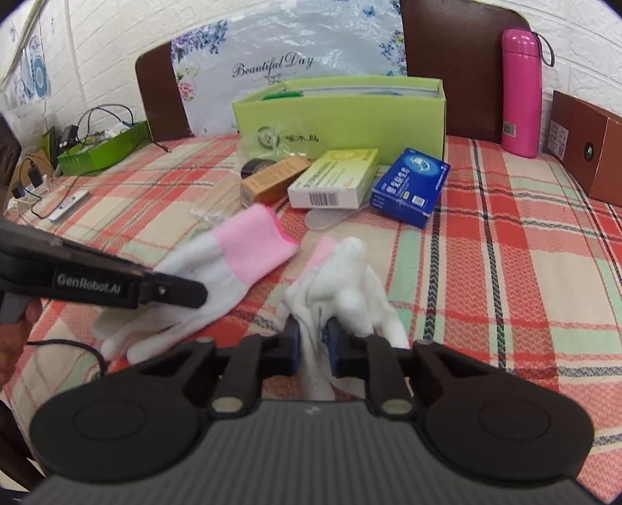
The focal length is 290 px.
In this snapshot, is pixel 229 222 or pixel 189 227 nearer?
pixel 229 222

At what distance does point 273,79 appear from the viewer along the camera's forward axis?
470mm

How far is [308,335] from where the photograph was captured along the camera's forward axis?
0.411 ft

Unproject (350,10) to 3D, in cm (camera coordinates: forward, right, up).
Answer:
(34.0, 6.2, 38.5)

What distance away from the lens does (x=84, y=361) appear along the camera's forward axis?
165 mm

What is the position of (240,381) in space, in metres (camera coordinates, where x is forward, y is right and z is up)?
(0.065, -0.018, -0.033)

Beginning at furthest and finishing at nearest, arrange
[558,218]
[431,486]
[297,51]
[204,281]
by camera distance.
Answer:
[297,51]
[558,218]
[204,281]
[431,486]

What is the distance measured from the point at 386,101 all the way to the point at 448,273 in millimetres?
203

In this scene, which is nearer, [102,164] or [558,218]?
[558,218]

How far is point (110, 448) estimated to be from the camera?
34 mm

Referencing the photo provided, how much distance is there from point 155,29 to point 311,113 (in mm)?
546

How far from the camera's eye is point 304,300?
5.38 inches

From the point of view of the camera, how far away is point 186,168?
43.2cm

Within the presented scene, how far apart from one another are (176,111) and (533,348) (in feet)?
2.503

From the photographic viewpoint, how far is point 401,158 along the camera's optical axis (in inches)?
11.28

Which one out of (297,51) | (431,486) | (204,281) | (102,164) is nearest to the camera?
(431,486)

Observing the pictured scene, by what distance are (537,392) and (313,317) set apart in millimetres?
99

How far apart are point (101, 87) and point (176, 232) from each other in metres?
0.806

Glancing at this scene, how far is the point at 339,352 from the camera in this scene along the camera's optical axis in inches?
3.62

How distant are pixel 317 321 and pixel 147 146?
2.422 ft

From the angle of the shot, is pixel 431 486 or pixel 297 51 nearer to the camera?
pixel 431 486

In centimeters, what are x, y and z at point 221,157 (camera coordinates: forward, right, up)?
(43.6, -14.6, 15.1)

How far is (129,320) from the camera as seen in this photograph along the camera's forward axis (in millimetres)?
158
